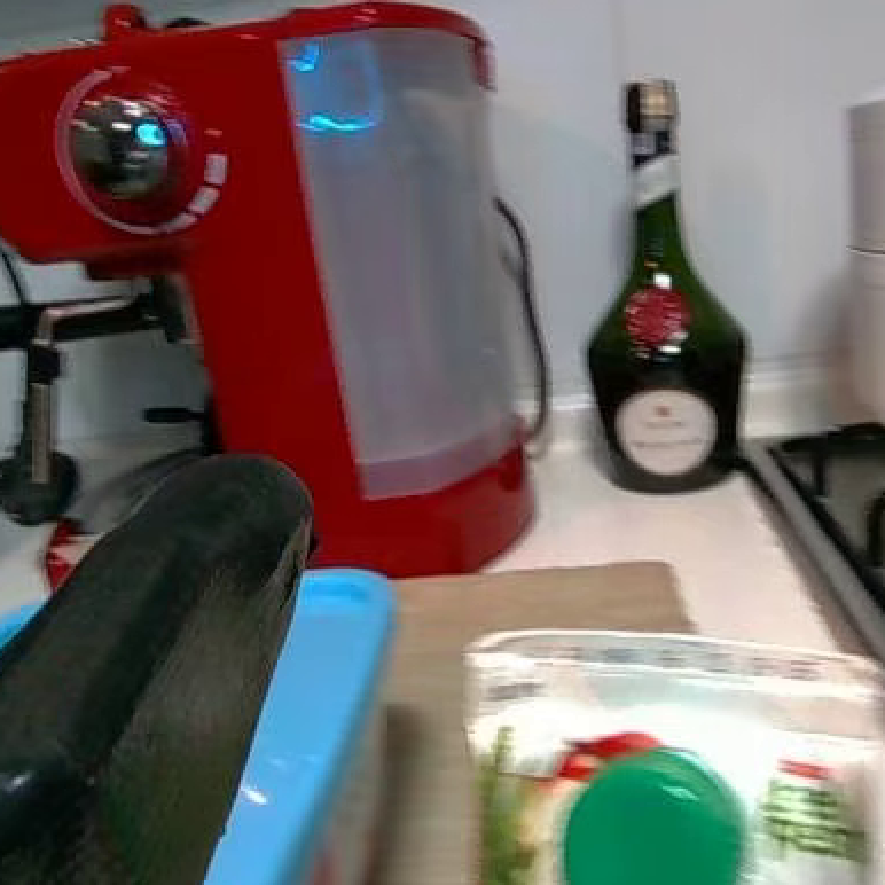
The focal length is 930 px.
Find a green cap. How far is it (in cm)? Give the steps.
Position in the image: (656, 842)
Edge pixels: (562, 851), (746, 851)
Apparent size = 746 - 562 = 184 px
Physical size ≈ 3.0 cm
Distance from the camera = focal length × physical size / apparent size = 930 × 3.0 / 184 = 15.2 cm
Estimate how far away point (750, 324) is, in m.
0.663
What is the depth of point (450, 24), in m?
0.461
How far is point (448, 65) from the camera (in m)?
0.464
